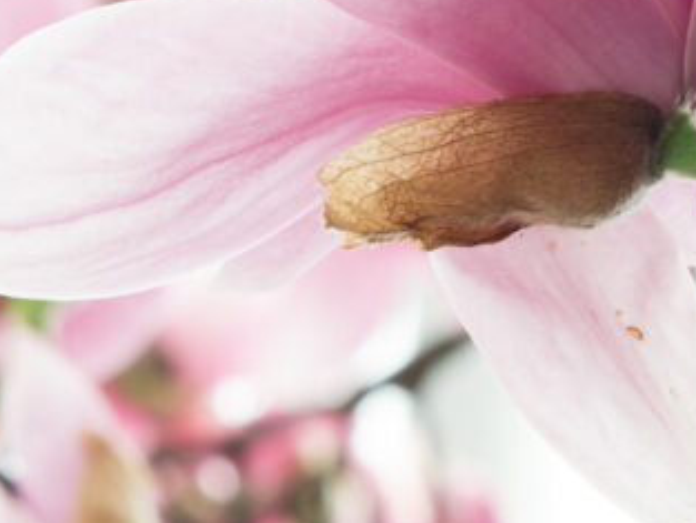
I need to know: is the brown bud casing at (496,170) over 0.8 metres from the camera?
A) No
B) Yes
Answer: A)
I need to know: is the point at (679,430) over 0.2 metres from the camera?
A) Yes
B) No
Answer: A)
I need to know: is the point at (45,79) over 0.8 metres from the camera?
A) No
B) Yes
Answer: A)
